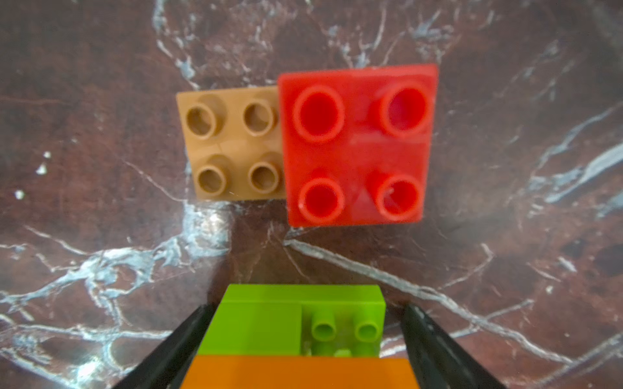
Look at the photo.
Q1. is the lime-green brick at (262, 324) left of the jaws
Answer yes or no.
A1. yes

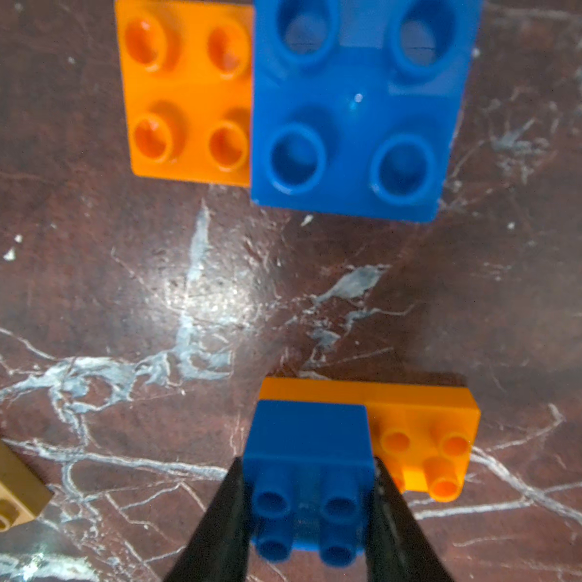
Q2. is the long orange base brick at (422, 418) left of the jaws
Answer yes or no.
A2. no

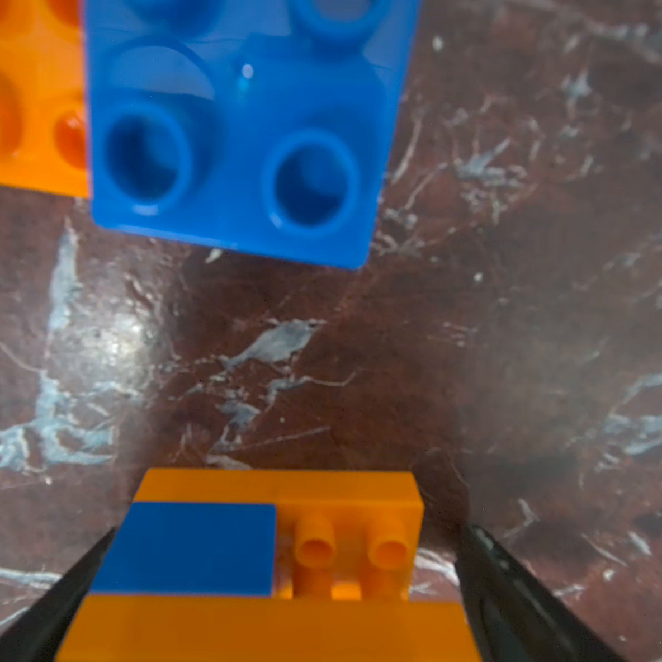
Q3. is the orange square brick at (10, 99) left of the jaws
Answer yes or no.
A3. yes

